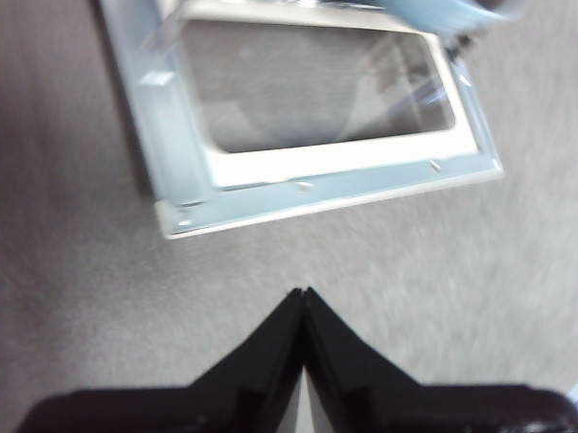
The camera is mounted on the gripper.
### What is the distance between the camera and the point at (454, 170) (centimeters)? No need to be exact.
33

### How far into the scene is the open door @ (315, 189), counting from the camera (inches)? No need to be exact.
10

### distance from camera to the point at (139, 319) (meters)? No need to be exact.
0.24

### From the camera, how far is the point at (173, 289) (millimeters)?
252

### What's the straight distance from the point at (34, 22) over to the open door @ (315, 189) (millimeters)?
188

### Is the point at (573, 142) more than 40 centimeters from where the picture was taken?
Yep

